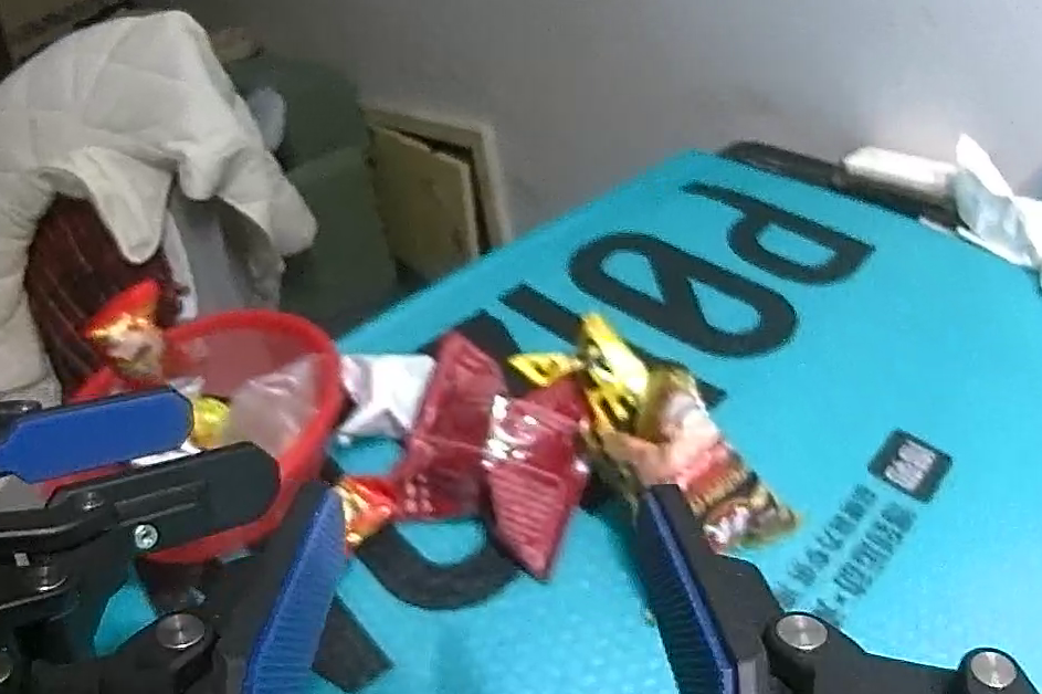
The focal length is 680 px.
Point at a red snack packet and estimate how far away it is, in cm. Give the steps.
Pixel: (434, 480)
Opposite edges: (428, 520), (465, 338)
Size in the image = √((465 - 428)² + (520 - 338)²) = 186 px
Physical size ≈ 9.1 cm
Distance from the camera = focal length × physical size / size in the image = 680 × 9.1 / 186 = 33.3 cm
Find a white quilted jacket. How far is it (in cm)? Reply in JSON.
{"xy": [127, 105], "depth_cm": 66.7}
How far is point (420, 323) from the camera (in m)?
0.45
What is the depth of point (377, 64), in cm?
116.6
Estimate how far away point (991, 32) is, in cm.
40.1
